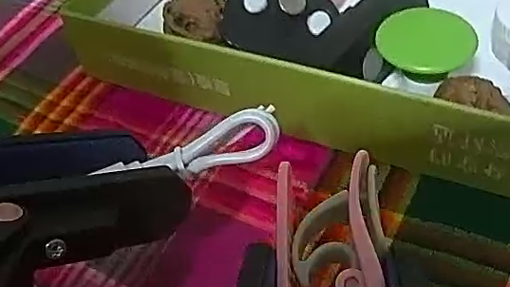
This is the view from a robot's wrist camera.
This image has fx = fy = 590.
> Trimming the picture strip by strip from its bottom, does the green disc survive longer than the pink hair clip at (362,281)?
yes
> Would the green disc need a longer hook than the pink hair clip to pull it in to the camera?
yes
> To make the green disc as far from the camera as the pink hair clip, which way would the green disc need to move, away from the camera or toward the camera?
toward the camera
